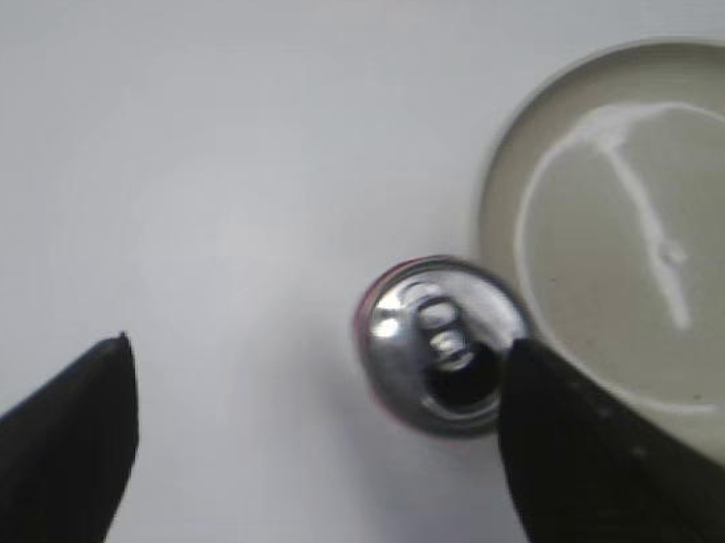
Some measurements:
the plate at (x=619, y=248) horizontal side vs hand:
Right.
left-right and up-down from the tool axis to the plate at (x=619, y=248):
15.2 cm right and 5.8 cm down.
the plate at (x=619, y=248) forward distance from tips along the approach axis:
19.2 cm.
